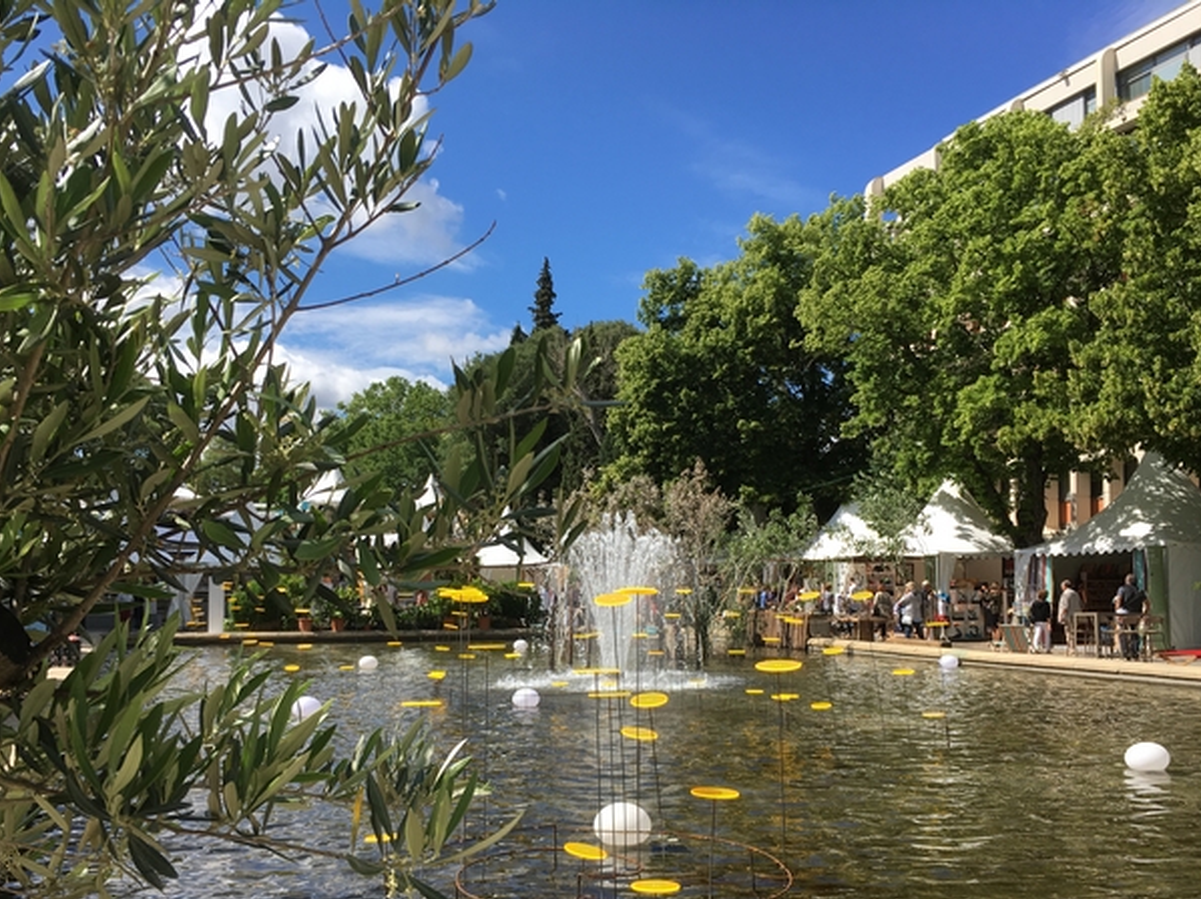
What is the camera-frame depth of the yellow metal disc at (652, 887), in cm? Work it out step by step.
Opposite edges: (629, 887), (681, 887)
True size across the line of sight ~ 29.9 cm
Size in the image = 681 - 629 = 52 px
Focal length ~ 1180 px
Distance = focal length * true size / size in the image = 1180 * 29.9 / 52 = 678.5 cm
